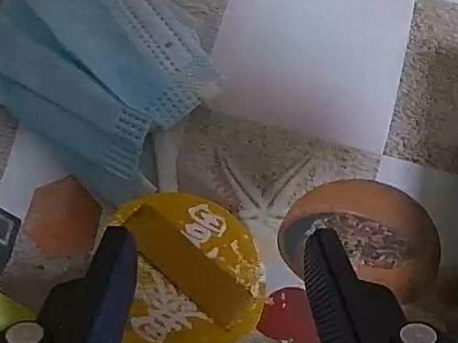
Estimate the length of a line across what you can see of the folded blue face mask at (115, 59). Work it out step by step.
Physical size: about 6.7 cm
Endpoints: (40, 140), (170, 0)
Size in pixels = sqrt((170 - 40)^2 + (140 - 0)^2) = 191 px
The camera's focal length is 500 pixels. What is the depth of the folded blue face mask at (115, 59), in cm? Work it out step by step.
Depth = focal length * physical size / size in pixels = 500 * 6.7 / 191 = 17.5 cm
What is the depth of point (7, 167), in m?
0.185
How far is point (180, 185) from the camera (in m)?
0.169
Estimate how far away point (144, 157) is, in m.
0.175
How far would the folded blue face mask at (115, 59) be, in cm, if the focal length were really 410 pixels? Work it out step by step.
Depth = focal length * physical size / size in pixels = 410 * 6.7 / 191 = 14.4 cm
